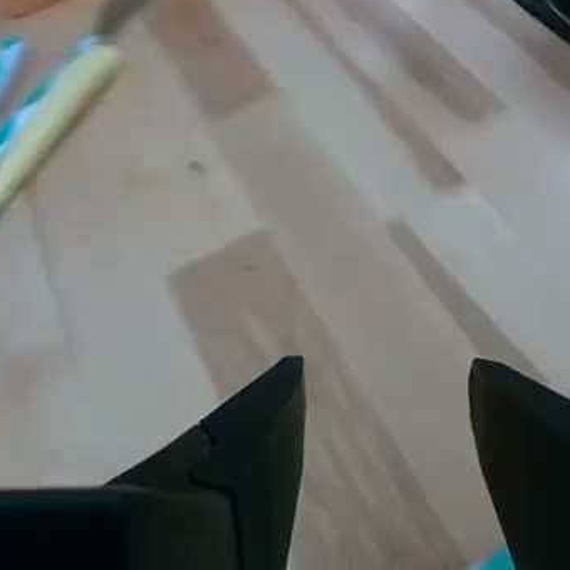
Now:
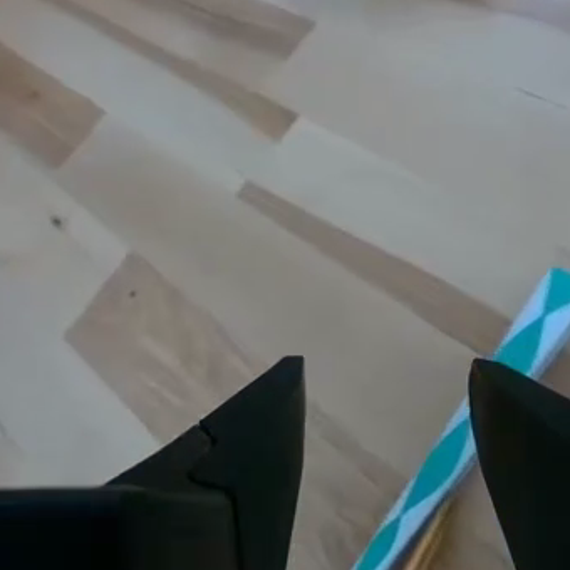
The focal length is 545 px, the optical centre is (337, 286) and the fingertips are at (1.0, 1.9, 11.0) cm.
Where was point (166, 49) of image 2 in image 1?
[357, 62]
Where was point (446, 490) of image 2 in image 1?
out of view
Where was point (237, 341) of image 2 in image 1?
[344, 362]
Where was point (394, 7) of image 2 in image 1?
out of view
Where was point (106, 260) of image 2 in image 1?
[233, 225]
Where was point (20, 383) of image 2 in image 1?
[105, 300]
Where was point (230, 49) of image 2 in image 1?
[418, 92]
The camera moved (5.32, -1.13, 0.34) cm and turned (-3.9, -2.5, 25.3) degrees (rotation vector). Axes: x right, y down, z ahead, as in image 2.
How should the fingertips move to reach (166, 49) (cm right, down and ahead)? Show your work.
Same point in image 1: (357, 62)
Lens distortion: small
Corrected for the turn = (357, 62) rotated by (3.9, 2.5, -25.3) degrees = (272, 27)
Shift in x = 272 − 166 = 106 px
Pixels from centre = 272 − 337 = -65 px
Depth = (focal length × move right − pixels from centre × move ahead) ÷ shift = (545 × 5.32 − (-65) × 0.34) ÷ 106 = (2899.4 − (-22.1)) ÷ 106 = 2921.5 ÷ 106 = 27.6 cm
Right of the camera ≈ -8.7 cm
Down from the camera ≈ -12.1 cm
From the fingertips = (right, down, depth) − fingertips = (-8.7, -12.1, 27.6) − (1.0, 1.9, 11.0) = (-9.7, -14.0, 16.6) cm
Is that point where the fingertips would close? no
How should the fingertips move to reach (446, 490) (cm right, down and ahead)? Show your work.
Same point in image 1: out of view, so can't triangulate
Estimated depth ≈ 13.2 cm
Right of the camera = (x − centre x) × depth ÷ focal length = (446 − 337) × 13.2 ÷ 545 = 2.6 cm
Down from the camera = (y − centre y) × depth ÷ focal length = (490 − 286) × 13.2 ÷ 545 = 4.9 cm
From the fingertips = (right, down, depth) − fingertips = (2.6, 4.9, 13.2) − (1.0, 1.9, 11.0) = (1.6, 3.0, 2.2) cm
Is that point where the fingertips would close? no
